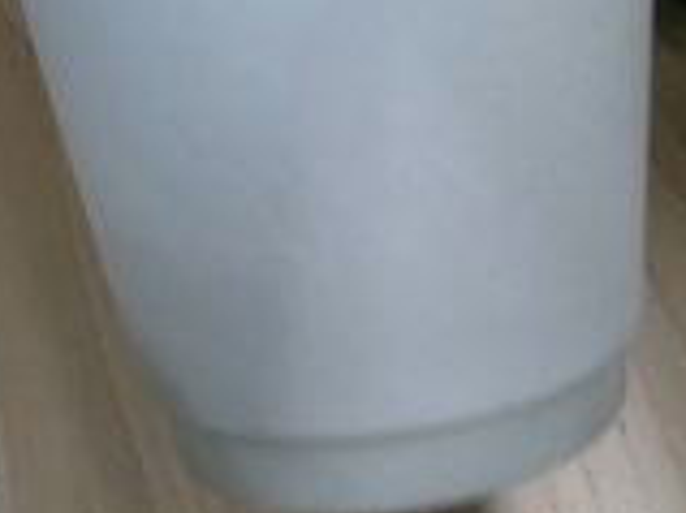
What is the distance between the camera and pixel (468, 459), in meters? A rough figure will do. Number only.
0.10
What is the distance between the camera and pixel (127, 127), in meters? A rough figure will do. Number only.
0.10
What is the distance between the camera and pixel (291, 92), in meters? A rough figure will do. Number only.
0.09
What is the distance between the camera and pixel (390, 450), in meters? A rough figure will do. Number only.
0.10
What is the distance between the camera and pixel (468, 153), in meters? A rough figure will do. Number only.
0.09
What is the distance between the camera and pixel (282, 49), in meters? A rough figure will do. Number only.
0.09
